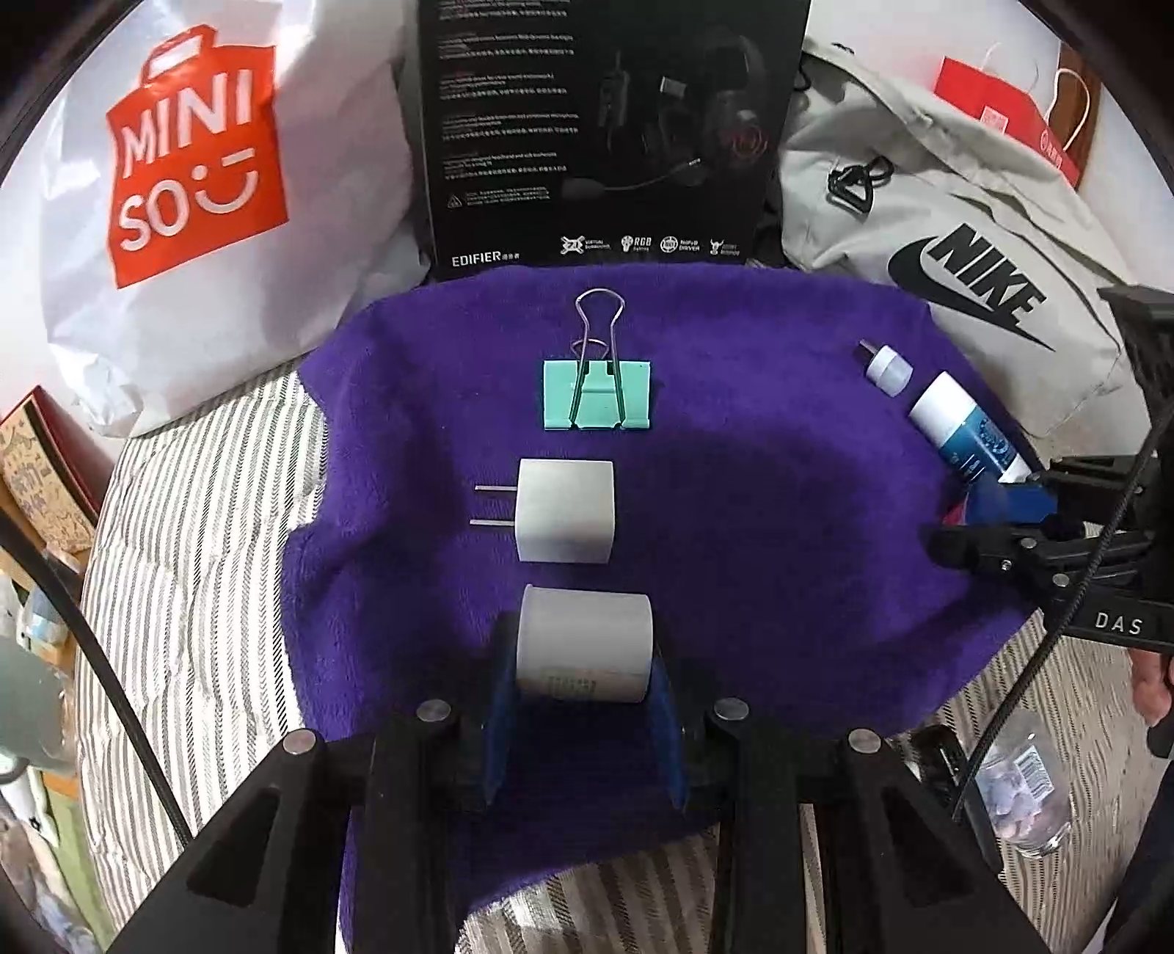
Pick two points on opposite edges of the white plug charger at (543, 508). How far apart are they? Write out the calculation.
Physical size ~ 3.1 cm
Opposite edges: (542, 562), (544, 459)
Size in the image = sqrt((544 - 542)**2 + (562 - 459)**2) = 103 px
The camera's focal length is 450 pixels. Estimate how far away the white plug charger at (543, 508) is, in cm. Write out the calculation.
Depth = focal length * physical size / size in the image = 450 * 3.1 / 103 = 13.5 cm
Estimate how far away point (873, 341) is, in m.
0.220
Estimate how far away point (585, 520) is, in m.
0.125
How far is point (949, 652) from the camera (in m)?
0.128
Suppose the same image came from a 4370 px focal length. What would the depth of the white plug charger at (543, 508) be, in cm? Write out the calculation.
Depth = focal length * physical size / size in the image = 4370 * 3.1 / 103 = 131.5 cm
